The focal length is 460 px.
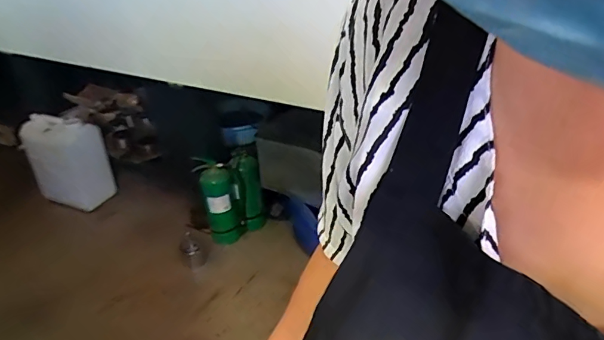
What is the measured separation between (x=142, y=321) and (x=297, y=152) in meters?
0.798

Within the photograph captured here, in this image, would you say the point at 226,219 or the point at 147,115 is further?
the point at 147,115

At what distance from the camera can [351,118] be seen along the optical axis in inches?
11.74

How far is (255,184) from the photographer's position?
1.828 metres

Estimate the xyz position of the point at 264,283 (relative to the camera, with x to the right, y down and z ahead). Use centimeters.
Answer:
(-13.2, 40.4, 164.5)

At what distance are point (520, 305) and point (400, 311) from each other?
66 mm

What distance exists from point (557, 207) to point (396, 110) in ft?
0.288

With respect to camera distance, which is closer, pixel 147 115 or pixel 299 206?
pixel 299 206

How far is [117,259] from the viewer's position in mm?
1854

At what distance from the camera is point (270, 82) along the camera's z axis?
114.7cm

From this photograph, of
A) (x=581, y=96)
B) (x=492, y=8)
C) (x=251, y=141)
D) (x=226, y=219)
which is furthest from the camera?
(x=251, y=141)

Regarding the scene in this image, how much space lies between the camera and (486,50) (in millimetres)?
204

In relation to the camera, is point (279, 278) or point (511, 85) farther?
point (279, 278)

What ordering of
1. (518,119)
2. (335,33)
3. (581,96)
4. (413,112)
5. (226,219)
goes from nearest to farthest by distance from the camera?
1. (581,96)
2. (518,119)
3. (413,112)
4. (335,33)
5. (226,219)

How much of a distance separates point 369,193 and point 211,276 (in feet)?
5.153

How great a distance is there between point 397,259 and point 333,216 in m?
0.165

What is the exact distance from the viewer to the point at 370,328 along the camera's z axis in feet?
0.765

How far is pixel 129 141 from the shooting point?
2.033m

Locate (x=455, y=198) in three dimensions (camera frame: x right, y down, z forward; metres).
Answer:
(0.072, 0.014, 0.218)

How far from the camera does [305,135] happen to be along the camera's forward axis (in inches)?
62.17

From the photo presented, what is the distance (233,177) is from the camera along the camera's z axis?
5.695 feet

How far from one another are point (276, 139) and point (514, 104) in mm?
1374

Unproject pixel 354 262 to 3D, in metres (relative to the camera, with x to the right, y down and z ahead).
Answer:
(0.028, 0.048, 0.243)
